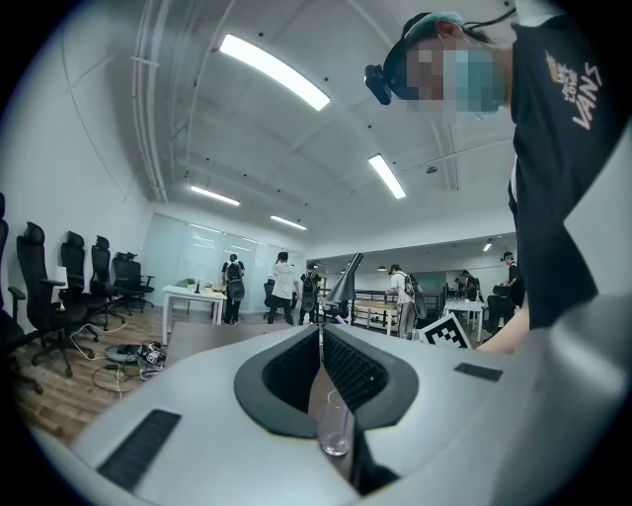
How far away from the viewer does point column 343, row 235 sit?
Roughly 497.5 cm from the viewpoint.
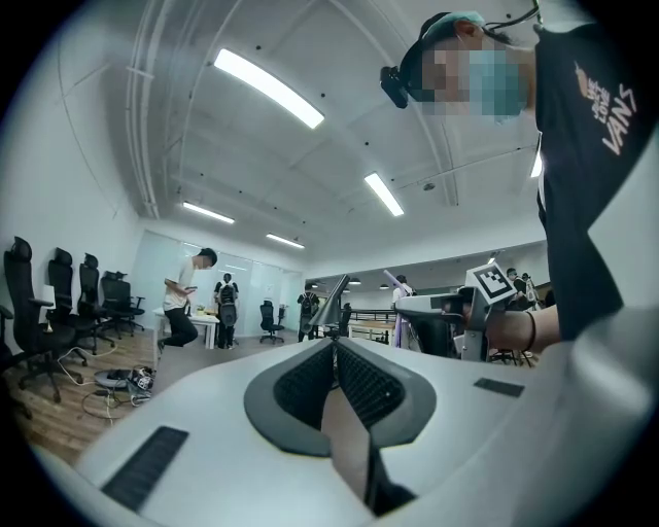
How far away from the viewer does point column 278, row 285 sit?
Roughly 524.9 cm from the viewpoint.
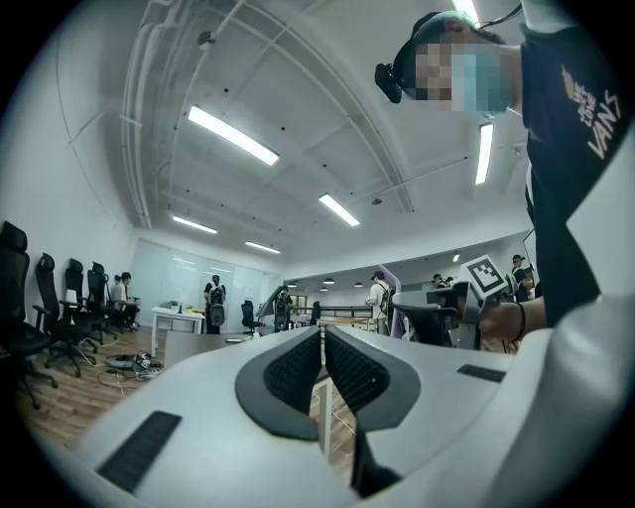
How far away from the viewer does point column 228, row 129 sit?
Roughly 124.7 cm from the viewpoint.
